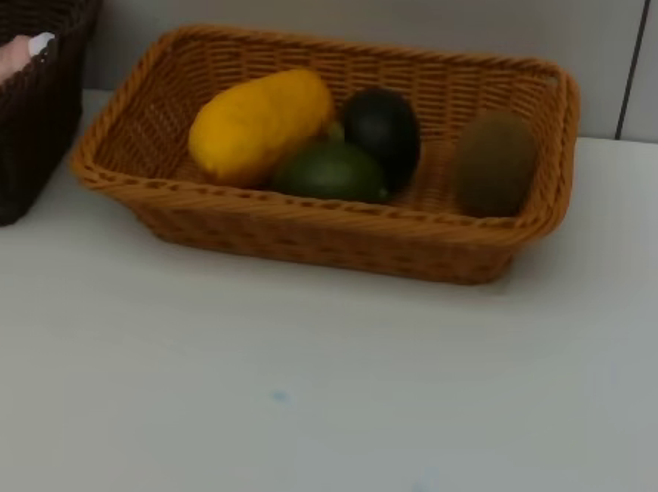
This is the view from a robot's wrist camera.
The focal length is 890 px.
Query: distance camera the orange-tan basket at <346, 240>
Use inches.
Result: Maybe 20.8 inches.
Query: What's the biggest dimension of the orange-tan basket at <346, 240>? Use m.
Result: I'd put the orange-tan basket at <346, 240> at 0.299 meters.
